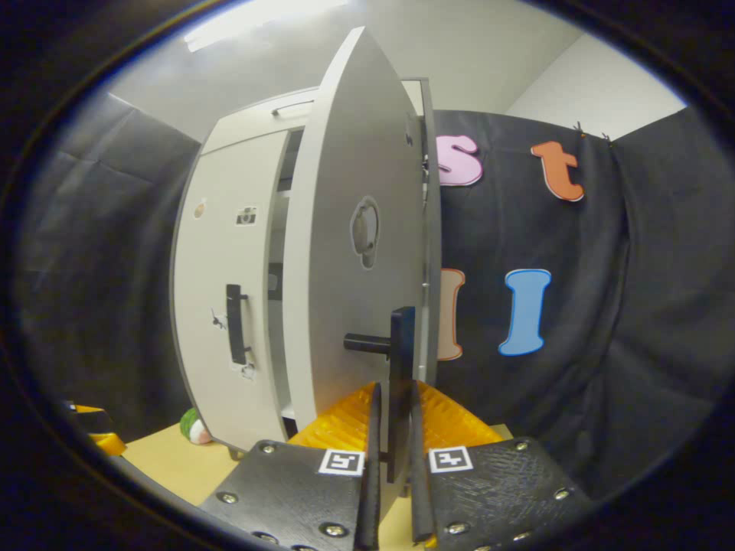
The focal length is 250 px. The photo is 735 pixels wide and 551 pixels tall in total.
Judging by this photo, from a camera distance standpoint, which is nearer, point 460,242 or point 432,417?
point 432,417

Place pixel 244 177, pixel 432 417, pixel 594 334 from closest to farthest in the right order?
pixel 432 417 < pixel 244 177 < pixel 594 334

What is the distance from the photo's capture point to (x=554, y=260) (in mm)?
539

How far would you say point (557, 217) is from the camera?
53.8 centimetres

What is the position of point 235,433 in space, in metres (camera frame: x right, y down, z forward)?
(-0.265, 0.335, 0.324)

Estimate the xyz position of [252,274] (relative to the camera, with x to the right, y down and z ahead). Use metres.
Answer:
(-0.170, -0.003, 0.334)

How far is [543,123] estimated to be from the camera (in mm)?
548

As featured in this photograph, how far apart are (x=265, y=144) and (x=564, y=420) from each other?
47.89 inches

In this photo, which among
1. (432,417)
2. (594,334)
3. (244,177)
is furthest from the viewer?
(594,334)

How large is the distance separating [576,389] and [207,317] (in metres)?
1.020

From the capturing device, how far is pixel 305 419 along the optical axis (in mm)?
107

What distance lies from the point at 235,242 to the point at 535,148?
87.3 centimetres

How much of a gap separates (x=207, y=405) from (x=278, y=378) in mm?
183

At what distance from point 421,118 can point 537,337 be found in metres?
0.668

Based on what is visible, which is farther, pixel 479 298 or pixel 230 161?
pixel 479 298

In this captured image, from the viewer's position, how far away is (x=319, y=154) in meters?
0.120

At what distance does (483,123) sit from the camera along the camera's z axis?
602mm

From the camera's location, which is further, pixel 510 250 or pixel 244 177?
pixel 510 250

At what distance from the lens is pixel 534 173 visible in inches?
21.88

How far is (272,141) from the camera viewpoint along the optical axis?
351mm

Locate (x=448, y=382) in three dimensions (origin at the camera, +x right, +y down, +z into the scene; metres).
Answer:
(0.220, 0.340, 0.600)

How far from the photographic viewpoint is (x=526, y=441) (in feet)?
0.176

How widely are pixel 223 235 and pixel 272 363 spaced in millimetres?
239
